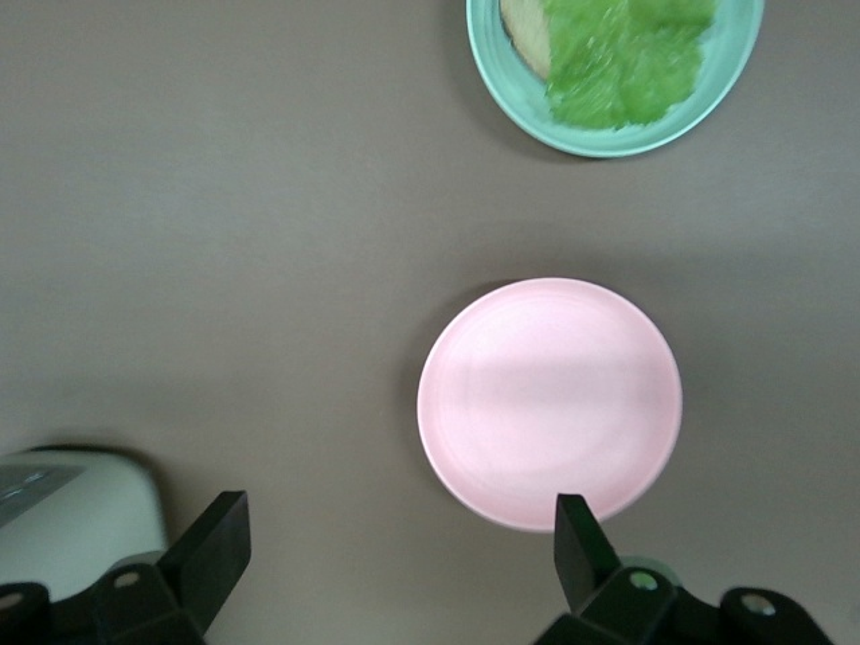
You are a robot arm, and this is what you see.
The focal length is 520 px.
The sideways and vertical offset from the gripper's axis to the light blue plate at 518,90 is 7.0 cm right and 21.4 cm up.
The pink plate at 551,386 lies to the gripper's right.
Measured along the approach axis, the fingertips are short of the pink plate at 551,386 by 25.8 cm.
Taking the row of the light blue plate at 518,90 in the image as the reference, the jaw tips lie below it.
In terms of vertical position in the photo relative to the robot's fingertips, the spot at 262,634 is further down.
